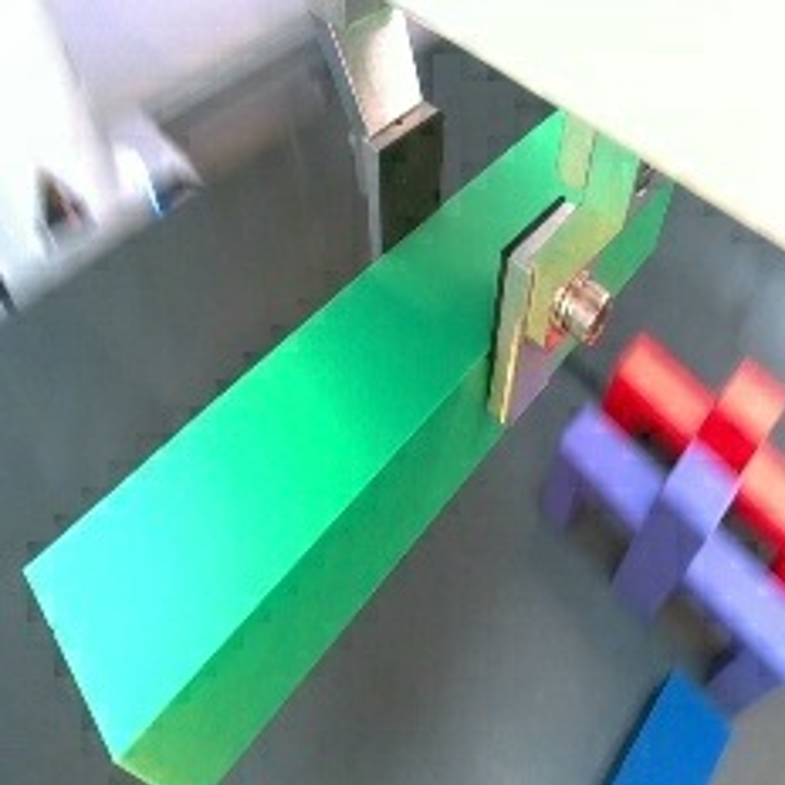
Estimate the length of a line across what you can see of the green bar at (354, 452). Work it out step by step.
Physical size: about 6.1 cm
Edge pixels: (254, 370), (432, 515)
Apparent size = sqrt((432 - 254)^2 + (515 - 370)^2) = 230 px
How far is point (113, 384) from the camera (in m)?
0.278
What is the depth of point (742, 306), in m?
0.417
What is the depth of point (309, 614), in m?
0.132
